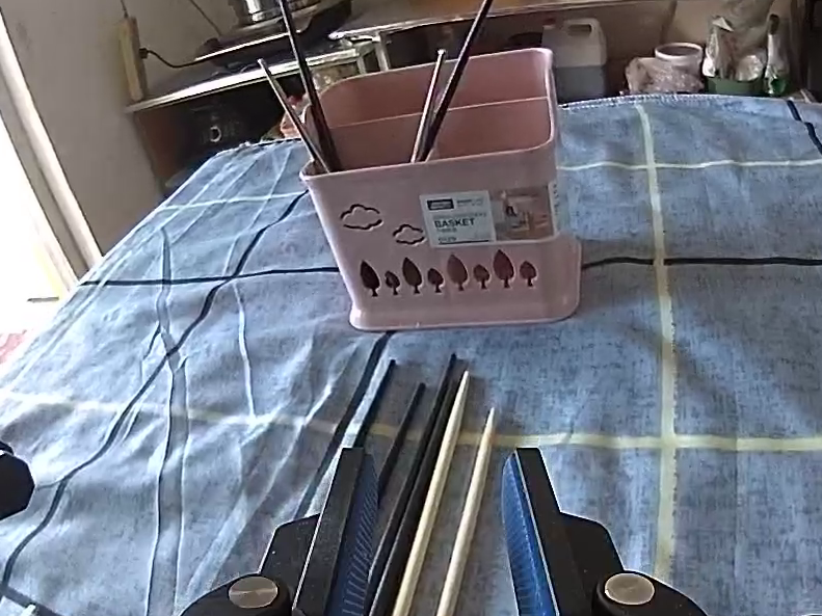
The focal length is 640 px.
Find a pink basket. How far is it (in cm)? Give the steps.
Location: (458, 237)
Edge pixels: (320, 218), (557, 181)
Size in the image = sqrt((557 - 320)**2 + (218 - 181)**2) = 240 px
Actual size ~ 13.9 cm
Distance = focal length * actual size / size in the image = 640 * 13.9 / 240 = 37.1 cm
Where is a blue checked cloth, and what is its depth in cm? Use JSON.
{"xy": [793, 401], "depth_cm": 27.4}
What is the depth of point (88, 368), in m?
0.446
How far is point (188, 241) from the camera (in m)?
0.594
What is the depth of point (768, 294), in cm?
34.3
